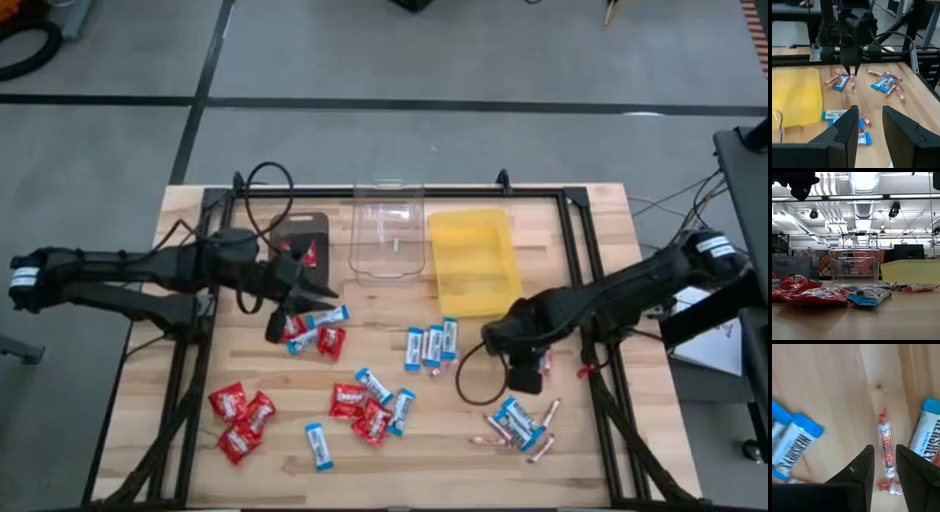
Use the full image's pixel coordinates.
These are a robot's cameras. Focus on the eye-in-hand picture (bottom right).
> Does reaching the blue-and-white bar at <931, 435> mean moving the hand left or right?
It's right for the blue-and-white bar at <931, 435>.
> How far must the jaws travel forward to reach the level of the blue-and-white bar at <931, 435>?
3.7 centimetres ahead.
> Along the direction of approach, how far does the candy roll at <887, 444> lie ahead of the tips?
4.6 centimetres forward.
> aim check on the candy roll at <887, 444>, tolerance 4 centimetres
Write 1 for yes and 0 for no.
1
